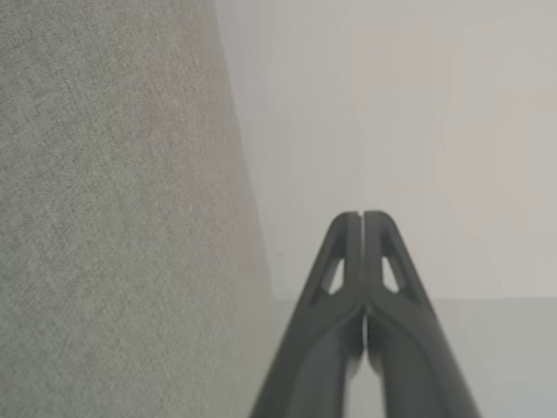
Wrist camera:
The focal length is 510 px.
Prompt: Pick the nearer of pixel [27, 386] and pixel [107, 322].
Response: Pixel [27, 386]

Prompt: Report the depth value at pixel [139, 93].
Response: 29 centimetres

Prompt: Which is the more distant of pixel [31, 93] and pixel [164, 291]?
Response: Pixel [164, 291]

